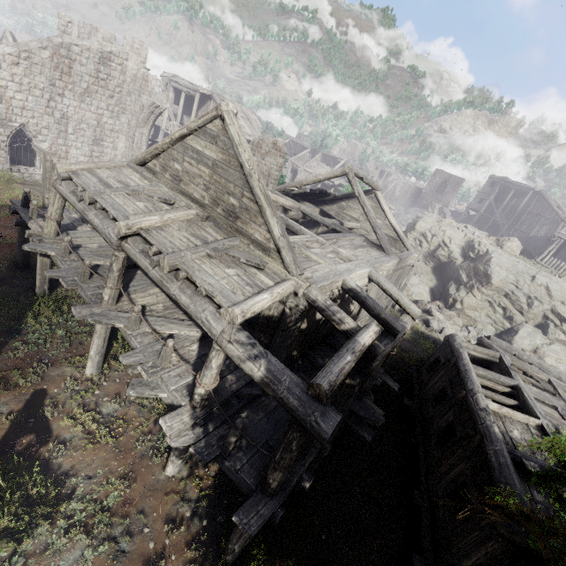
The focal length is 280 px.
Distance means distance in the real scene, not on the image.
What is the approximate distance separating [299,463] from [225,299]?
4.07m

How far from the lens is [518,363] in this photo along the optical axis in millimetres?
13000

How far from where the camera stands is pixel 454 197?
59750 mm

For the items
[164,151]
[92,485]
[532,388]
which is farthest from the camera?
[532,388]

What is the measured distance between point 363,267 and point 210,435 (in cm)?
746

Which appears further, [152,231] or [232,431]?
[152,231]

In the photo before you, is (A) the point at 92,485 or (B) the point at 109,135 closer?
(A) the point at 92,485

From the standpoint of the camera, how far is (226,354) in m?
5.94

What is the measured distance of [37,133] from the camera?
20.1 metres

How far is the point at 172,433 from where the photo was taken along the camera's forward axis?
605 cm

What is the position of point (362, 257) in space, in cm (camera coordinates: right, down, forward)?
(345, -110, 1234)

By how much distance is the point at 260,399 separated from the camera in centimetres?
779

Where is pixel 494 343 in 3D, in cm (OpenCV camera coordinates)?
(1123, 321, 1501)

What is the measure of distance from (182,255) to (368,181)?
14402 millimetres

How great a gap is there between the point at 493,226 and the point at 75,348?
56582 mm

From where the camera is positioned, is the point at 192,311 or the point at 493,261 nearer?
the point at 192,311

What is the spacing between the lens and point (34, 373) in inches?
346

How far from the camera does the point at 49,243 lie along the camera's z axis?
10.1m

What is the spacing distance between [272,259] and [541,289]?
23.7 metres

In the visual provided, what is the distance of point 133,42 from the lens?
21234 millimetres

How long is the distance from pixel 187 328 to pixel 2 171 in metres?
21.7

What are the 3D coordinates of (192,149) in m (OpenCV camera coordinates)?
(-2.94, -4.35, 9.18)

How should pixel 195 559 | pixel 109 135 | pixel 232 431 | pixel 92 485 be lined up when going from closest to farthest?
1. pixel 232 431
2. pixel 195 559
3. pixel 92 485
4. pixel 109 135
